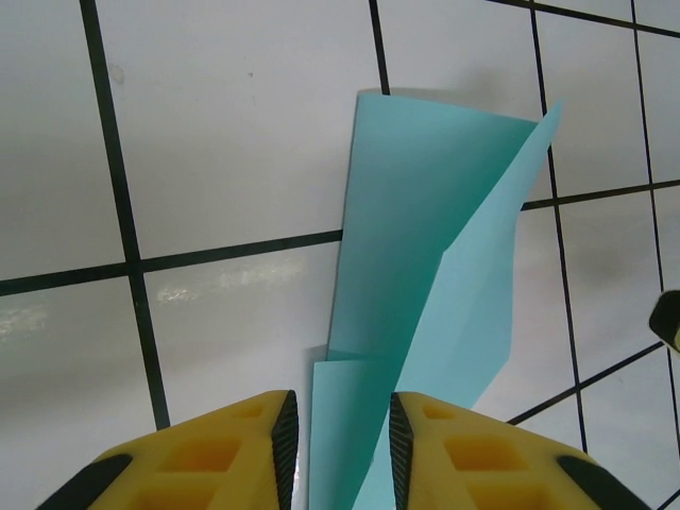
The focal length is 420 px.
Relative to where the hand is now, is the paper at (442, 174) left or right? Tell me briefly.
To center on the paper at (442, 174), the arm must translate right.
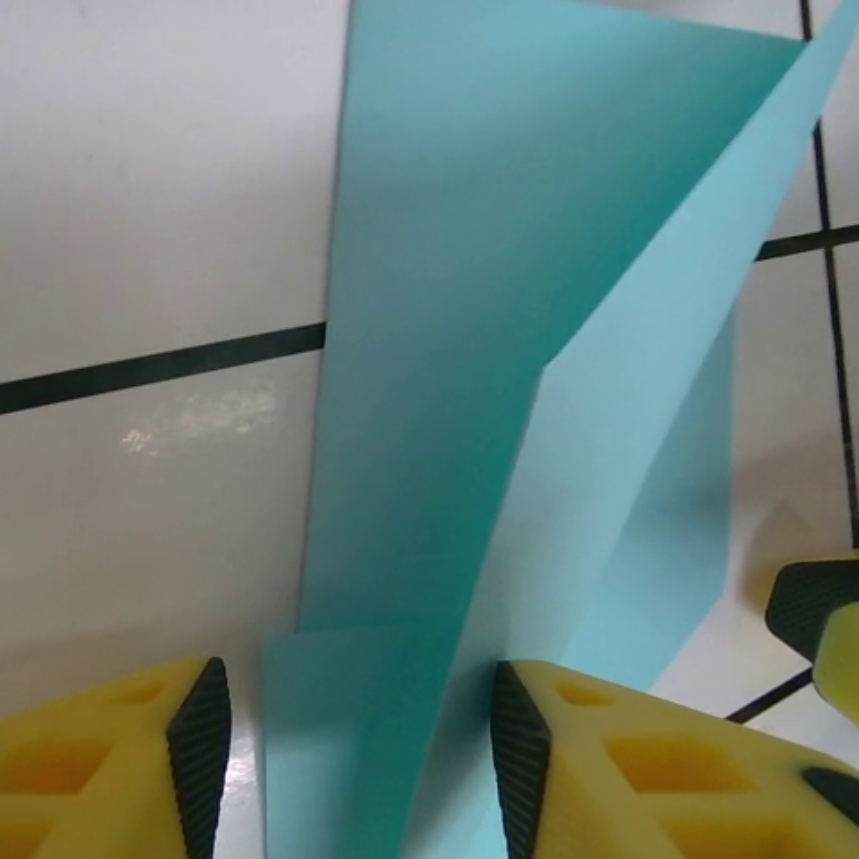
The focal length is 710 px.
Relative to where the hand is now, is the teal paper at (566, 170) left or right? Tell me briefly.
To center on the teal paper at (566, 170), the arm must translate right.
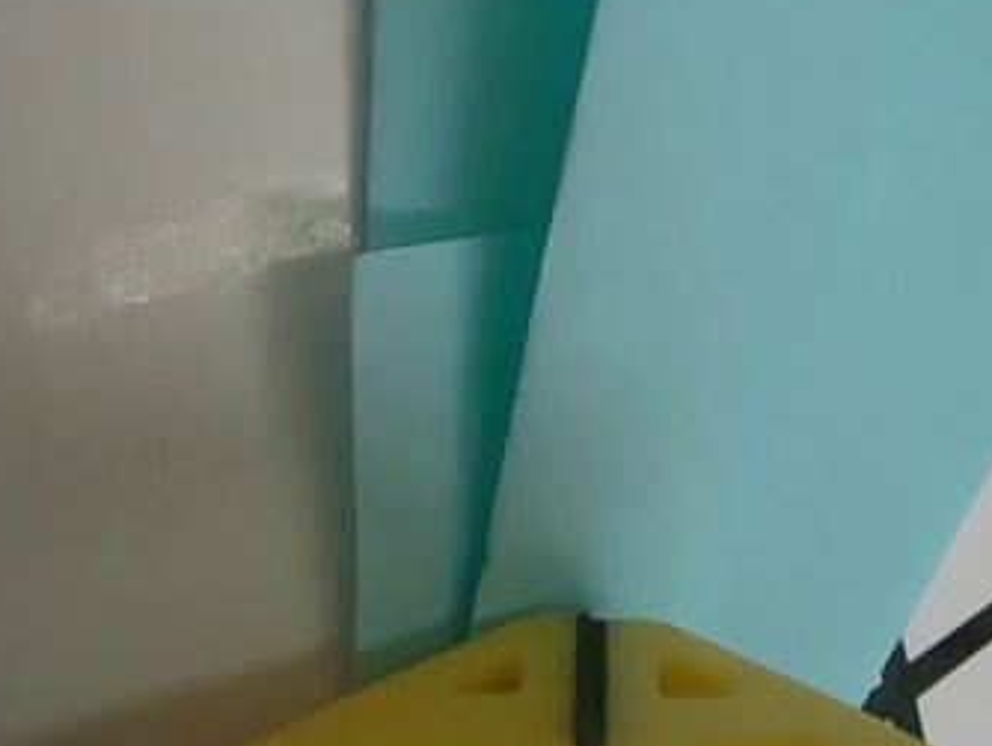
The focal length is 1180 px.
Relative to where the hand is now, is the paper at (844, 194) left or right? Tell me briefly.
To center on the paper at (844, 194), the arm must translate right.
